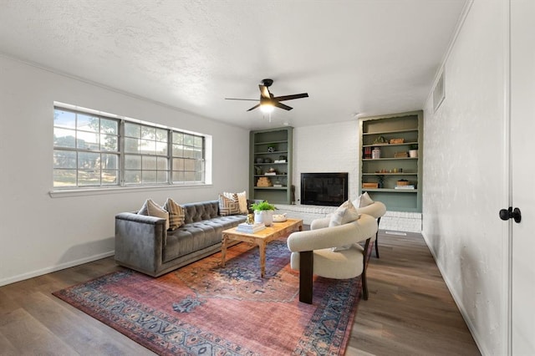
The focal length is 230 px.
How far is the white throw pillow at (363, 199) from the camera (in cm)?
333.0
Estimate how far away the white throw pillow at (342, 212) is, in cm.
226.4
